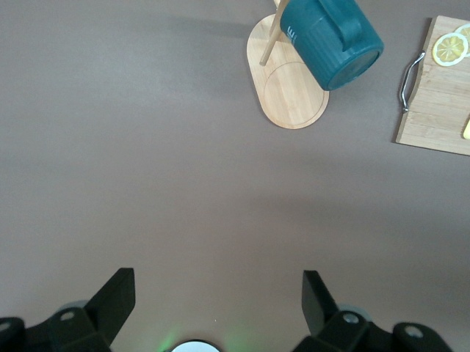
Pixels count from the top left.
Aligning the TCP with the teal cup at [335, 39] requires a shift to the right.
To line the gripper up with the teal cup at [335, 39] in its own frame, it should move 11.2 cm right and 19.5 cm up.
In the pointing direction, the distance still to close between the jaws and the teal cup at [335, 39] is 14.8 cm.
